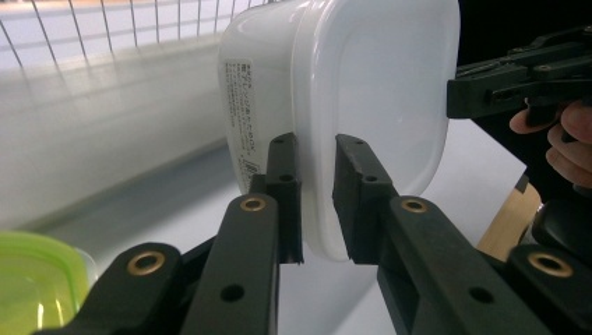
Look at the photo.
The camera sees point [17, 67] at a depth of 266mm.
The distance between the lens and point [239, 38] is 136mm.
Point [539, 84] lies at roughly 168mm from the camera.
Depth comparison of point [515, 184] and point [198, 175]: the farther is point [515, 184].
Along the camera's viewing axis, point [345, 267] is 268mm out.
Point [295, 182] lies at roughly 81mm from the camera.
